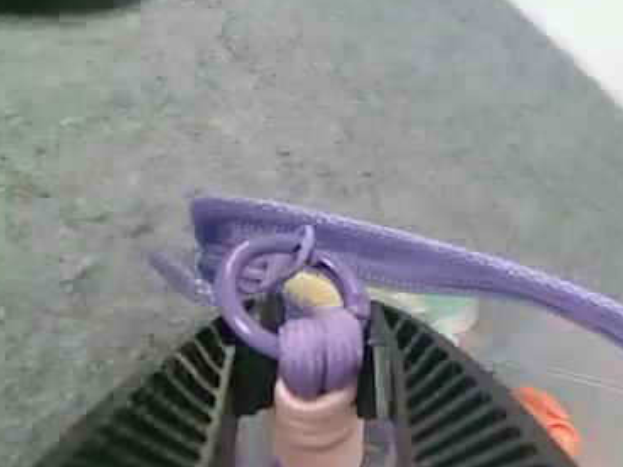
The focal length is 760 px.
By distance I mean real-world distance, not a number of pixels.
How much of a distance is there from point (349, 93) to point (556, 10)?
0.181 meters

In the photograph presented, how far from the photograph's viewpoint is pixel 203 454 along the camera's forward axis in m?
0.096

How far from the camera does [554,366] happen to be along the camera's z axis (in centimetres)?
35.6

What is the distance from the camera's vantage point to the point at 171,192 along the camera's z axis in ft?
1.209

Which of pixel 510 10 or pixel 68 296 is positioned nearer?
pixel 68 296

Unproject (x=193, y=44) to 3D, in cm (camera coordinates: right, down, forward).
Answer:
(-6.5, -10.4, 42.1)

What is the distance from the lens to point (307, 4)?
466mm

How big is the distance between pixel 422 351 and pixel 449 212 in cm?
29.7

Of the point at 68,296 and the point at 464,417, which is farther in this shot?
the point at 68,296

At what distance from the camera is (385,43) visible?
467mm

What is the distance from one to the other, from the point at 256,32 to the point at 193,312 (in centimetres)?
18.2

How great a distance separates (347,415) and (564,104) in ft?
1.352

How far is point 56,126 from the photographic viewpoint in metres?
0.371

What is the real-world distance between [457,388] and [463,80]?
389mm

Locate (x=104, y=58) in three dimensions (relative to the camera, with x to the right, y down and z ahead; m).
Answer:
(-0.107, -0.091, 0.399)

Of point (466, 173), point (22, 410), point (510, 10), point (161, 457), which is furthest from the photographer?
point (510, 10)

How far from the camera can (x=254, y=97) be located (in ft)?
1.356

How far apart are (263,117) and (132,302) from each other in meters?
0.126

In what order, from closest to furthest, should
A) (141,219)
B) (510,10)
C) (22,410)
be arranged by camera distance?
(22,410) < (141,219) < (510,10)

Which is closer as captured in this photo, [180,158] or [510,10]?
[180,158]

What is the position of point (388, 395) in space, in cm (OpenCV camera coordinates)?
(1.1, 2.4, 11.3)

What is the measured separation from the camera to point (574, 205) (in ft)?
1.432

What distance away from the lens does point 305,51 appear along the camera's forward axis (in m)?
0.443
